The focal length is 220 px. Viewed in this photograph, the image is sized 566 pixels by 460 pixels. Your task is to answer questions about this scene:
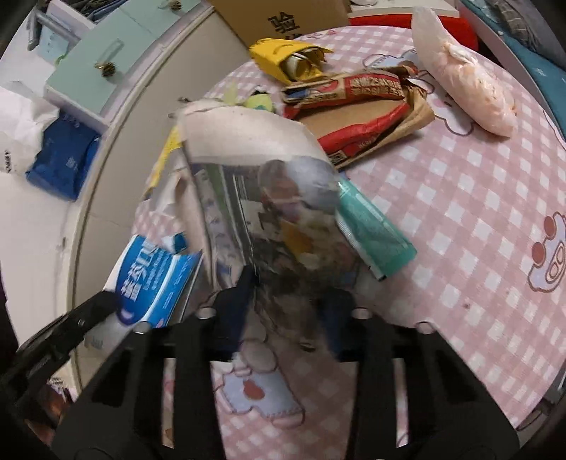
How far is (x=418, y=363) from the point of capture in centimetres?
5.3

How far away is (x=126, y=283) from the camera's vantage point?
14.1 cm

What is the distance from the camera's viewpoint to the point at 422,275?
0.114 m

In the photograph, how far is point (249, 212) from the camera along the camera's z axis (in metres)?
0.107

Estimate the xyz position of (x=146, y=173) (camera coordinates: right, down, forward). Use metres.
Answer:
(-0.384, -0.125, 0.508)

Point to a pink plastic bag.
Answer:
(470,81)

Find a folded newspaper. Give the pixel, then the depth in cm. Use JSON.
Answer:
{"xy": [261, 197], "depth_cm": 9.8}

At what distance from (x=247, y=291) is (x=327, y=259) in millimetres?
41

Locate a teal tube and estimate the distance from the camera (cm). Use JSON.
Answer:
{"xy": [374, 233], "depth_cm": 12.9}

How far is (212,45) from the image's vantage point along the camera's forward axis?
0.620m

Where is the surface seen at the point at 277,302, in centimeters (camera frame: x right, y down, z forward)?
(-0.5, 4.7, 11.5)

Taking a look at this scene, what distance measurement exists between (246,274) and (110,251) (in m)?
0.528

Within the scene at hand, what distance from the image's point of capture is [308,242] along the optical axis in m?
0.096

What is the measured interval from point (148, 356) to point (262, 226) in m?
0.077

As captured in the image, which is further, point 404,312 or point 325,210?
point 404,312

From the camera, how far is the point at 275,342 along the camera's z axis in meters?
0.143

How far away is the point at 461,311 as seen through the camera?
9.4 cm

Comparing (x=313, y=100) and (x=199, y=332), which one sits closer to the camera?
(x=199, y=332)

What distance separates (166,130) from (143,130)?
8.0 cm

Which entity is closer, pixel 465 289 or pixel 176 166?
pixel 465 289

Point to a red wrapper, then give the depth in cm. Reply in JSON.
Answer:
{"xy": [360, 103], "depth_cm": 13.1}
